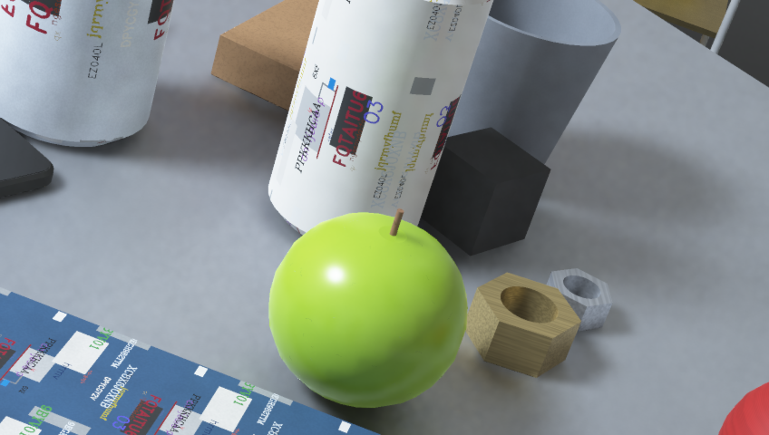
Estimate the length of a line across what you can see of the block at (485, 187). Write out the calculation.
Physical span ≈ 5.7 cm
Endpoints: (462, 249), (505, 137)
Span in the image = √((505 - 462)² + (249 - 137)²) = 120 px
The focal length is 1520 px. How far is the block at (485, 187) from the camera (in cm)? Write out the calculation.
Depth = focal length × physical span / span in the image = 1520 × 5.7 / 120 = 72.2 cm
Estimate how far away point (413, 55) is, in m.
0.597
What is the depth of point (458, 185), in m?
0.672
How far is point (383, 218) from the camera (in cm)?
54.9
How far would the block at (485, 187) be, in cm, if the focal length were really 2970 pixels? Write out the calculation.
Depth = focal length × physical span / span in the image = 2970 × 5.7 / 120 = 141.1 cm
